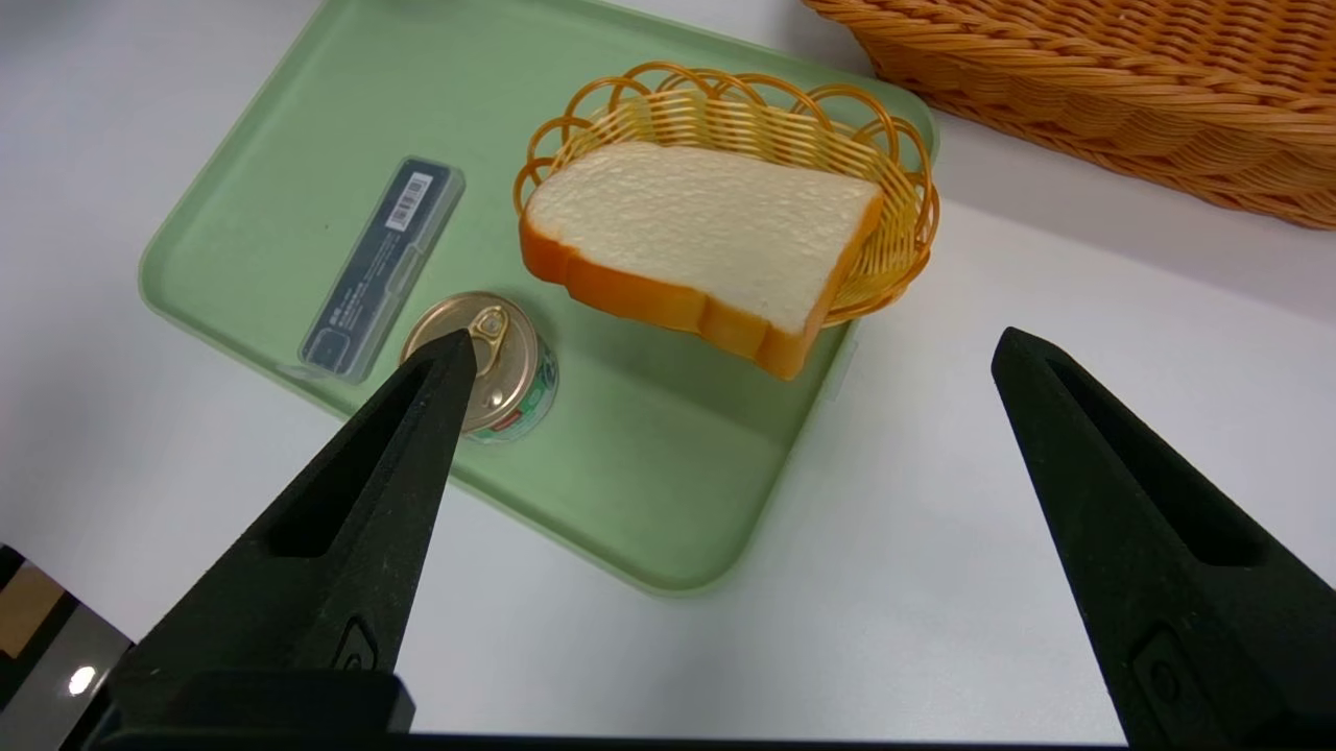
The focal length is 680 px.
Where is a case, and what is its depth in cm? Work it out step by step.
Position in the image: (381, 265)
Opposite edges: (320, 377), (447, 166)
Span in pixels = sqrt((447 - 320)**2 + (377 - 166)**2) = 246 px
Real span ~ 12.8 cm
Depth = focal length * real span / span in pixels = 680 * 12.8 / 246 = 35.4 cm
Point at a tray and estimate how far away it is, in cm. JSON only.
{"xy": [626, 490], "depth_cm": 30.7}
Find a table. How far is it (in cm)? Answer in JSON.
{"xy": [939, 584], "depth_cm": 27.4}
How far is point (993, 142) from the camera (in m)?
0.329
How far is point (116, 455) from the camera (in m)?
0.362
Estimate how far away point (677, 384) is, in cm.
31.8
